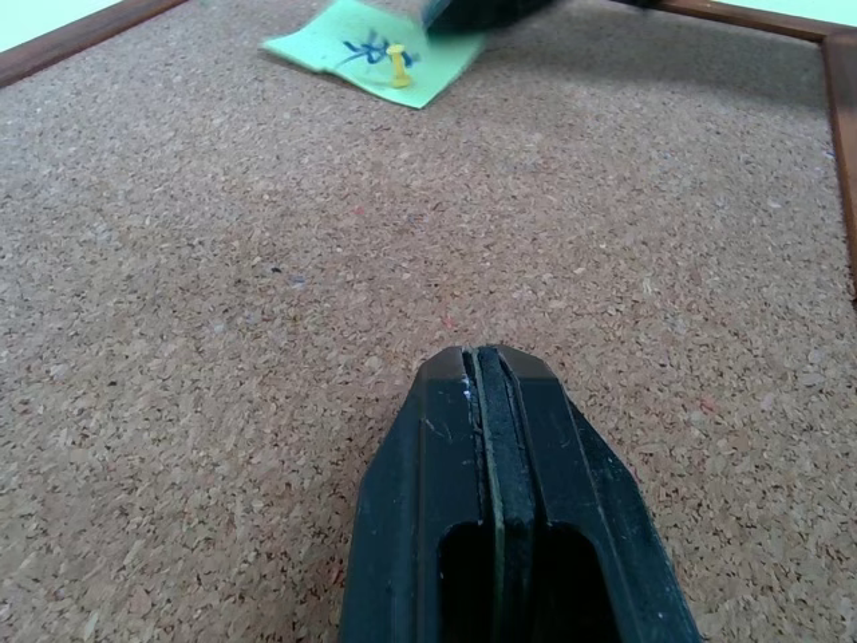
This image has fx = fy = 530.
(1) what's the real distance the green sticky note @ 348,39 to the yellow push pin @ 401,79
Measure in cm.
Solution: 3.8 cm
